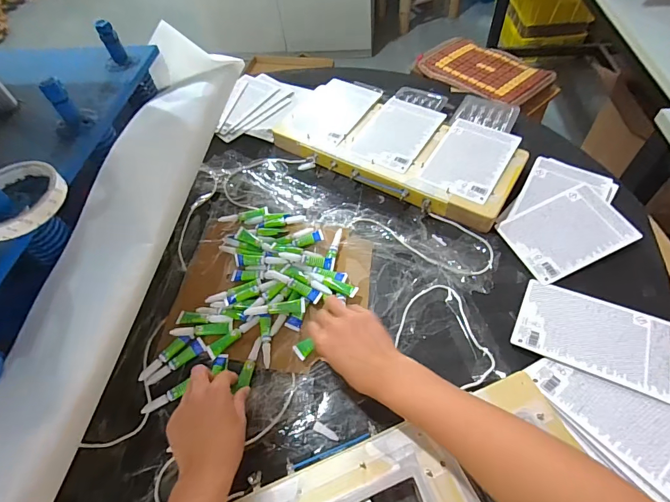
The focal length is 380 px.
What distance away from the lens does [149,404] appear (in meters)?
0.479

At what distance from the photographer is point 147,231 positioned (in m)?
0.439

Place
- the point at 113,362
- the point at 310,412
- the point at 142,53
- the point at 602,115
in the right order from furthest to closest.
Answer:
1. the point at 602,115
2. the point at 142,53
3. the point at 310,412
4. the point at 113,362

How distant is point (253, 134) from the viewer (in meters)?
0.765

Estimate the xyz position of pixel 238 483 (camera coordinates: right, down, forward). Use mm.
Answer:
(-105, 253, 417)

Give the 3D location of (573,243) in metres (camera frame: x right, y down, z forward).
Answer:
(0.349, -0.011, 0.560)

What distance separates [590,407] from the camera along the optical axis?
1.391ft

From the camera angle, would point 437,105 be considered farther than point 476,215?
Yes

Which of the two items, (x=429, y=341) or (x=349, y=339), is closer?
(x=349, y=339)

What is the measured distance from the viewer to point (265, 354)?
501 mm

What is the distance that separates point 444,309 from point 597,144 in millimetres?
1388

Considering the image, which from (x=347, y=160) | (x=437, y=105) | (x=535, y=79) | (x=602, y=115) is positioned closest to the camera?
(x=347, y=160)

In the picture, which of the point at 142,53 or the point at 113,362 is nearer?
the point at 113,362

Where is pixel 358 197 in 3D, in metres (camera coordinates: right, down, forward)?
(0.040, -0.093, 0.660)

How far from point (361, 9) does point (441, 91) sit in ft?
5.406

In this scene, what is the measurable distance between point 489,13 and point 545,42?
0.420 meters

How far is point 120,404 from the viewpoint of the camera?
0.481m

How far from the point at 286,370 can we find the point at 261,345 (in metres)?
0.046

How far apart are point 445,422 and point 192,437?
243 mm

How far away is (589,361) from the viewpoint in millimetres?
454

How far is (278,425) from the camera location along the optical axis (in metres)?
0.459

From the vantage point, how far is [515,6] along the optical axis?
2.029 m

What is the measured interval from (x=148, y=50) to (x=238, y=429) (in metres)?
0.508
